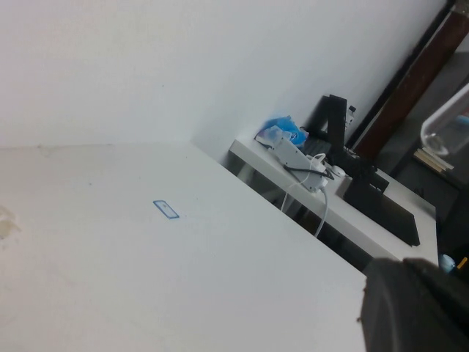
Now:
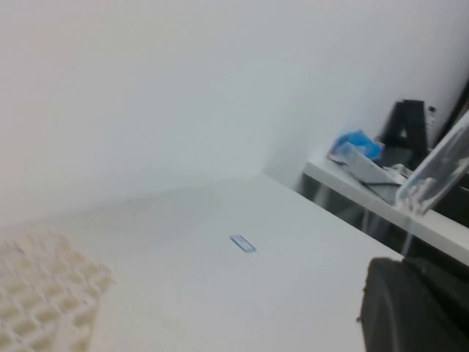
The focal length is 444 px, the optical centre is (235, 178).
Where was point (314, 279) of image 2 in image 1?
[238, 254]
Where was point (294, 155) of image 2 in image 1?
[223, 129]
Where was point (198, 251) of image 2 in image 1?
[118, 212]
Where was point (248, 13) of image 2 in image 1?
out of view
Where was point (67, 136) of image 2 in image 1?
out of view
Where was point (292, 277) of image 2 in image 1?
[217, 249]
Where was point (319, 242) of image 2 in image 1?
[244, 218]
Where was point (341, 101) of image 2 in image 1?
[276, 83]
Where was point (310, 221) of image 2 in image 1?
[236, 196]
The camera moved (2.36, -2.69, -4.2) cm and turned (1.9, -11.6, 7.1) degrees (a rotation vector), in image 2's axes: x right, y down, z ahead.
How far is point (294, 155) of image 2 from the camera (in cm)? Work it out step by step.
In image 1: (223, 129)
Lens distortion: small
With the camera's turn undone = (223, 129) rotated by (-1.9, 11.6, -7.1) degrees = (308, 140)
Parallax in y = 140 - 155 = -15 px
Pixels from centre = 140 - 178 = -38 px
Depth = (focal length * move down - pixels from centre * move ahead) / parallax = (444 * (-2.69) - (-38) * (-4.2)) / (-15) = (-1194.36 - 159.6) / (-15) = -1353.96 / (-15) = 90.3 cm
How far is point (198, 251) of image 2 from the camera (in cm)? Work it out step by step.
In image 1: (118, 212)
Lens distortion: small
With the camera's turn undone = (118, 212) rotated by (-1.9, 11.6, -7.1) degrees = (216, 234)
Parallax in x = 216 - 198 = 18 px
Pixels from centre = 216 - 235 = -19 px
Depth = (focal length * move right - pixels from centre * move ahead) / parallax = (444 * 2.36 - (-19) * (-4.2)) / 18 = (1047.84 - 79.8) / 18 = 968.04 / 18 = 53.8 cm
